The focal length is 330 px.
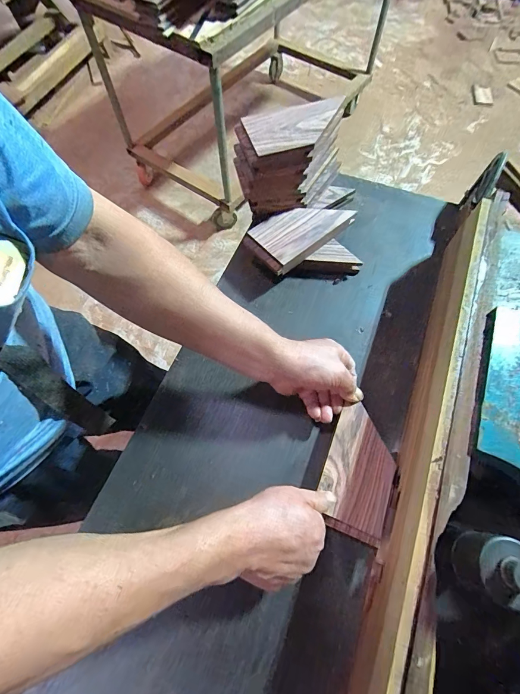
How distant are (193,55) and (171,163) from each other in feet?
1.867

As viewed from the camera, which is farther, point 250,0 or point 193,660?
point 250,0

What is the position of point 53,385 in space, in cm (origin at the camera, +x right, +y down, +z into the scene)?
(-23.0, 4.4, 36.7)

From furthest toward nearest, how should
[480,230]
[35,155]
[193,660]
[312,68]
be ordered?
[312,68], [480,230], [193,660], [35,155]

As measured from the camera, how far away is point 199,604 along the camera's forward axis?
352mm

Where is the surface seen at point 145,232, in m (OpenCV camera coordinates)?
(-0.110, -0.110, 0.320)

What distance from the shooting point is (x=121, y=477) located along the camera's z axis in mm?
398

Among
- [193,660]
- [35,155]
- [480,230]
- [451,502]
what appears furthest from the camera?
[480,230]

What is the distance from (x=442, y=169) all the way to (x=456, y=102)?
43.2 cm

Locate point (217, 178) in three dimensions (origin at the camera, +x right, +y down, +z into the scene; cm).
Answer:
(-23.9, -93.8, 186.6)

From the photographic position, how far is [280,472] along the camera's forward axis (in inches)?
16.20

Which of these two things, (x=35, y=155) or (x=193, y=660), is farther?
(x=193, y=660)

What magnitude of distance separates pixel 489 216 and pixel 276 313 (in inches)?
11.90

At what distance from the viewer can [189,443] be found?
0.432 m

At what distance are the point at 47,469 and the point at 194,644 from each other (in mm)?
323

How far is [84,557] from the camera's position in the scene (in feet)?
0.797

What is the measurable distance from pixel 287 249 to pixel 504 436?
1.112 feet

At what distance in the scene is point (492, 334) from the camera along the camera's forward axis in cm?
36.2

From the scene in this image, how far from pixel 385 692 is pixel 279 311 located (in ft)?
1.325

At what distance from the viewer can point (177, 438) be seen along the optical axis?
43.3 cm

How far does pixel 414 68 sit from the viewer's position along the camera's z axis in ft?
6.968

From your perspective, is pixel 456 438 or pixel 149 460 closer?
pixel 456 438

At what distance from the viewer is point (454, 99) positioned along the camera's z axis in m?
2.052
